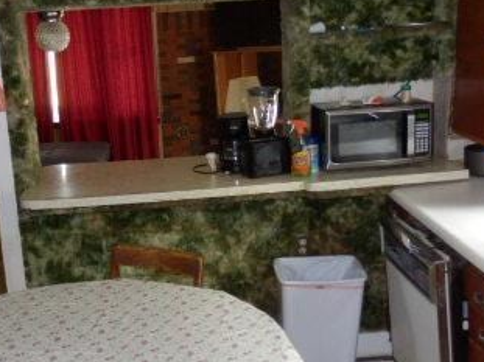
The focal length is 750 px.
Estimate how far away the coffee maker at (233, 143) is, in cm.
349.0
